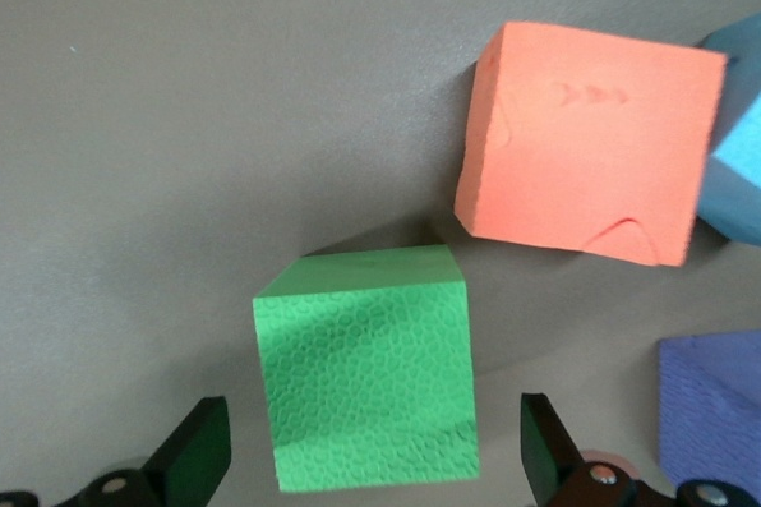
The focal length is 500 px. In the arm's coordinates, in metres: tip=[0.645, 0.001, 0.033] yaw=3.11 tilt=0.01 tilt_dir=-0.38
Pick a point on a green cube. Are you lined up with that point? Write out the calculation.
Green cube: at (369, 382)
Spot straight below the gripper: (375, 404)
Error right in the image ~ 0.000 m
Error up in the image ~ 0.018 m
Image right, in the arm's axes = (cos(yaw), sin(yaw)) = (cos(3.11), sin(3.11)) = (-1.000, 0.032)
Image up, in the arm's axes = (-sin(yaw), cos(yaw)) = (-0.032, -1.000)
Move = error right * image right + error up * image up = 0.000 * (-1.000, 0.032) + 0.018 * (-0.032, -1.000) = (-0.001, -0.018) m
Target = tip + move = (0.645, 0.001) + (-0.001, -0.018) = (0.644, -0.017) m
Length of the move = sqrt((-0.001)**2 + (-0.018)**2) = 0.018 m
Lined up (within 0.02 m)? 0.018 < 0.02, so yes
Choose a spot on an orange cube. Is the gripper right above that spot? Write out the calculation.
Orange cube: at (586, 146)
Spot straight below the gripper: (375, 404)
Error right in the image ~ 0.061 m
Error up in the image ~ 0.083 m
Image right, in the arm's axes = (cos(yaw), sin(yaw)) = (cos(3.11), sin(3.11)) = (-1.000, 0.032)
Image up, in the arm's axes = (-sin(yaw), cos(yaw)) = (-0.032, -1.000)
Move = error right * image right + error up * image up = 0.061 * (-1.000, 0.032) + 0.083 * (-0.032, -1.000) = (-0.064, -0.081) m
Target = tip + move = (0.645, 0.001) + (-0.064, -0.081) = (0.581, -0.080) m
Length of the move = sqrt((-0.064)**2 + (-0.081)**2) = 0.103 m
Lined up (within 0.02 m)? 0.103 >= 0.02, so no
